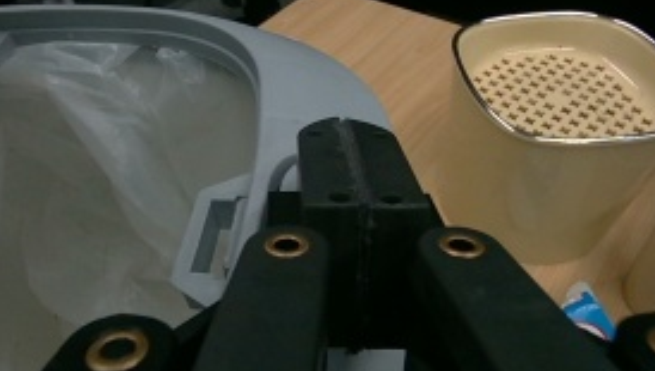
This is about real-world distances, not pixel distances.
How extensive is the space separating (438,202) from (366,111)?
1.073ft

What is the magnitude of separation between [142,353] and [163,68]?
0.456ft

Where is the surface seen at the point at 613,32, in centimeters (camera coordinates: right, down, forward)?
(20.9, -11.2, 38.6)

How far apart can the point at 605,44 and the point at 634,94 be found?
4.7 centimetres

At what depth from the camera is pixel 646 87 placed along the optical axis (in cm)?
36.5

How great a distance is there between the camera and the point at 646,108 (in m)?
0.358

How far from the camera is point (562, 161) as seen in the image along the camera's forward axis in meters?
0.317

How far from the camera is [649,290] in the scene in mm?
349

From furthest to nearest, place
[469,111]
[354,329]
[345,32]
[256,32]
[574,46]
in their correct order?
[345,32] > [574,46] > [469,111] > [256,32] > [354,329]

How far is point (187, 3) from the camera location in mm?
1969

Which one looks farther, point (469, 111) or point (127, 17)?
point (469, 111)

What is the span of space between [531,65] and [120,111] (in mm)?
318

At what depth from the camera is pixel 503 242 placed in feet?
1.288

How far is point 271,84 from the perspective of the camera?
0.454 feet

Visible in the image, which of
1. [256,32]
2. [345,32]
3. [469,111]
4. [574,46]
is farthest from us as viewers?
[345,32]

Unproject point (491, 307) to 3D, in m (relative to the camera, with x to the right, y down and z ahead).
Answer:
(0.020, 0.015, 0.065)

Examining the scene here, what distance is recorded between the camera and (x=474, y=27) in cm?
38.3

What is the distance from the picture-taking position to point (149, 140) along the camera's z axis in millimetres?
182

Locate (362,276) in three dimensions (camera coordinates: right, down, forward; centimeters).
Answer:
(0.6, 1.5, 8.7)

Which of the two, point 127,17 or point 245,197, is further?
point 127,17

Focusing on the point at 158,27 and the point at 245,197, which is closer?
the point at 245,197

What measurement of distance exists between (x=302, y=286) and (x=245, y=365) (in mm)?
15

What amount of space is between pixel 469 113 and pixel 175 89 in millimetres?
225
